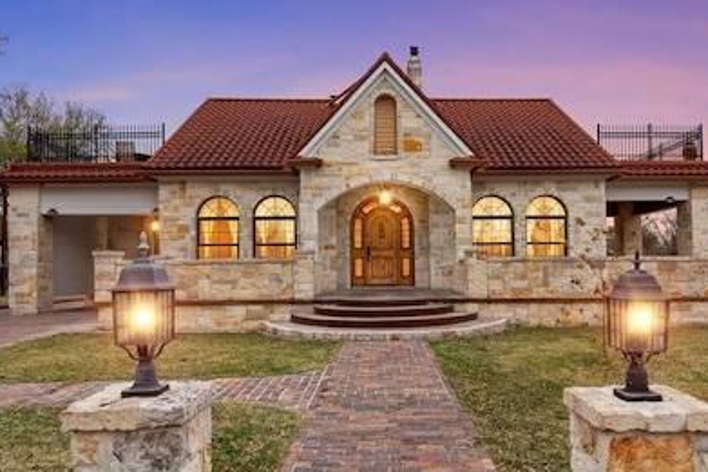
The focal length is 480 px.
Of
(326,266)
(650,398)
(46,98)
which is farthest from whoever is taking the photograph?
(46,98)

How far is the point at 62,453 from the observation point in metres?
4.60

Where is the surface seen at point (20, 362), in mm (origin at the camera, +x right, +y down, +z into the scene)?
(-6064, 2354, 9096)

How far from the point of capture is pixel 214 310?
12566 millimetres

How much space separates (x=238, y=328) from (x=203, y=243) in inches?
172

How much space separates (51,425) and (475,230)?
1265cm

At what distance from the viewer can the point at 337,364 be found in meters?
8.17

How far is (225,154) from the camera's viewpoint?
634 inches

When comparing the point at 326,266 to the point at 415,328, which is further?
the point at 326,266

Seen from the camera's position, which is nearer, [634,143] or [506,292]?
[506,292]

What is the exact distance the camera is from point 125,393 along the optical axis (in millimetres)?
2561

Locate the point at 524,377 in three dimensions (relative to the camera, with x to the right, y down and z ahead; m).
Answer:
(2.64, 2.19, 7.07)

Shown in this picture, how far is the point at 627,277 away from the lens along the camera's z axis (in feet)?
8.76

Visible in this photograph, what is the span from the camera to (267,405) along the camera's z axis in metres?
5.92

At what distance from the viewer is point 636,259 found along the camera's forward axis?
2.88 metres

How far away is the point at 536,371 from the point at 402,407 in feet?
9.55

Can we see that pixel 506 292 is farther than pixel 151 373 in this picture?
Yes

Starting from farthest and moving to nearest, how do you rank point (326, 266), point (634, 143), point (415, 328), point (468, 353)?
point (634, 143)
point (326, 266)
point (415, 328)
point (468, 353)

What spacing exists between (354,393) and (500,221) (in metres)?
10.6

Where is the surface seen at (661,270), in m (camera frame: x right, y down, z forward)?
(8.05, 0.92, 11.86)

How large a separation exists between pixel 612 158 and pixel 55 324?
18537 millimetres

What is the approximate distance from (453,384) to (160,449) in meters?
5.17

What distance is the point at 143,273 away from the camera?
2.74 m
